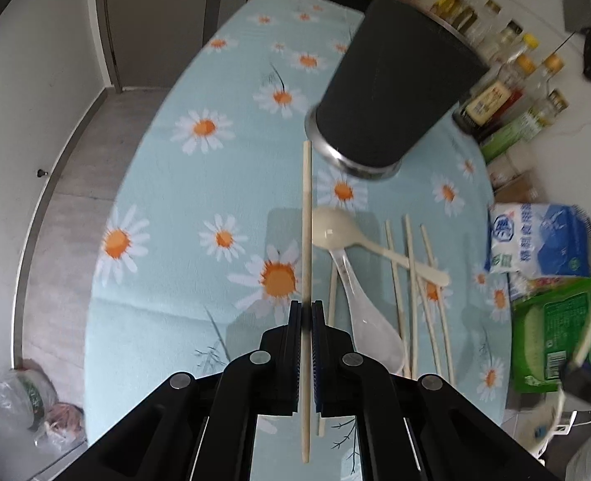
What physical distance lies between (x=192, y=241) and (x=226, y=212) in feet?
0.12

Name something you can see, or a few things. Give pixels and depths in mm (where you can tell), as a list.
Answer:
- clear spoon (368, 325)
- cleaver (579, 13)
- green bag (567, 333)
- wooden chopstick (306, 225): 137 mm
- blue-white bag (542, 238)
- black utensil holder (393, 88): 153 mm

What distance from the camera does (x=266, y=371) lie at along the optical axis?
7.3cm

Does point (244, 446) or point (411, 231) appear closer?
point (244, 446)

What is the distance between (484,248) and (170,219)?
1.175ft

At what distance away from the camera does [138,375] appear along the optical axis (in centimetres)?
14.1

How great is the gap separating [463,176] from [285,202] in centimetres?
27.2

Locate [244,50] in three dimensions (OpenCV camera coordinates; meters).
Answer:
(-0.074, -0.263, 0.279)

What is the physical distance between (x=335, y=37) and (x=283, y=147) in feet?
1.04

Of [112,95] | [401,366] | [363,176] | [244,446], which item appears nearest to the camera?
[244,446]

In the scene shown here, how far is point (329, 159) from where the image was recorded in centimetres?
24.1

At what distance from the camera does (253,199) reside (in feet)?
0.69

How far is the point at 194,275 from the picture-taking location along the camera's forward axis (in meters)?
0.18

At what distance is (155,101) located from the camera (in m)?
1.23

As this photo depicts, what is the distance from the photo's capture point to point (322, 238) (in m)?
0.20

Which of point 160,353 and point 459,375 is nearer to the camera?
point 160,353

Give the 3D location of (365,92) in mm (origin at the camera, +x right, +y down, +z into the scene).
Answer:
(54, -116, 171)

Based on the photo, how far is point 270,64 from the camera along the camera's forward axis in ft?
0.91
